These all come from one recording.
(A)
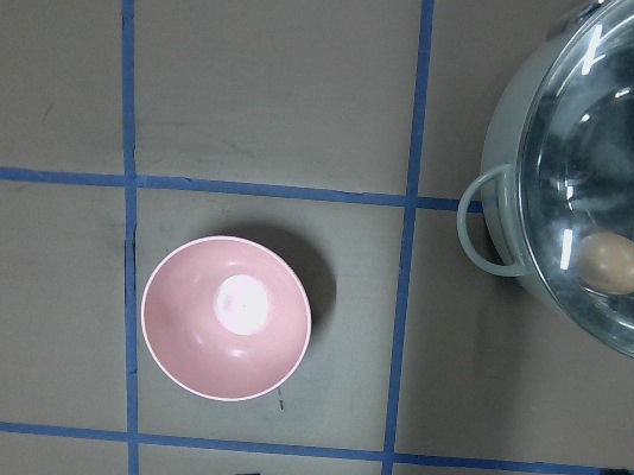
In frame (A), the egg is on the right.
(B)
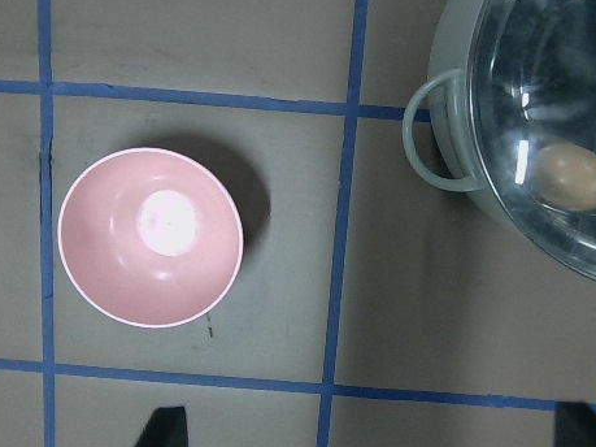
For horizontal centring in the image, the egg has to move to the left.
